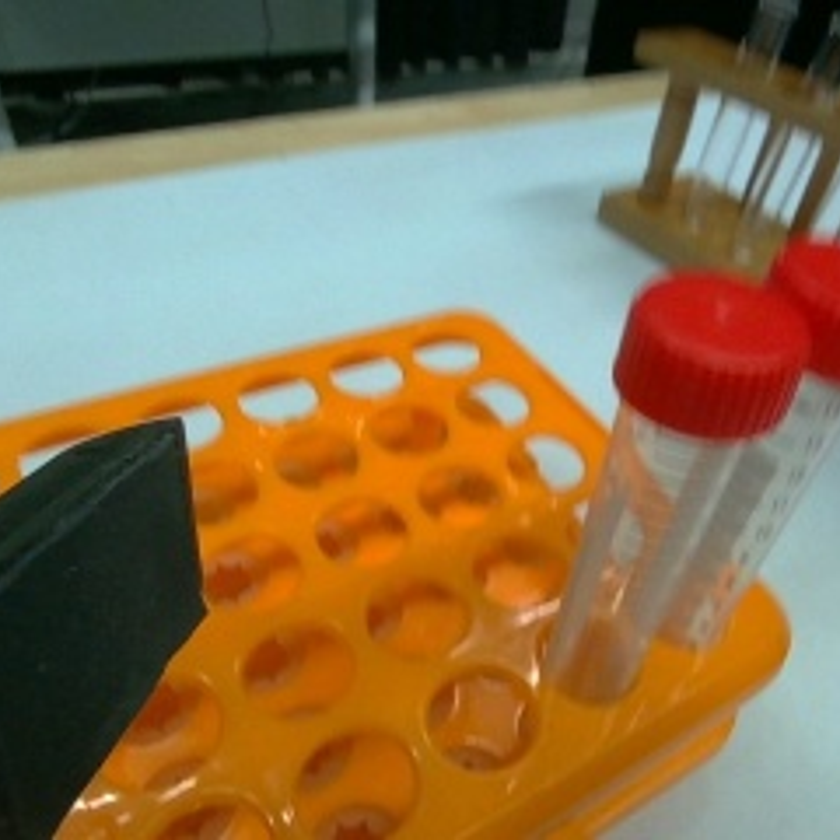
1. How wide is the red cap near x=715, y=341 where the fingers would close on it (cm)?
2.0 cm
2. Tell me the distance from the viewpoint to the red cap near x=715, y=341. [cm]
Looks like 8.3 cm.
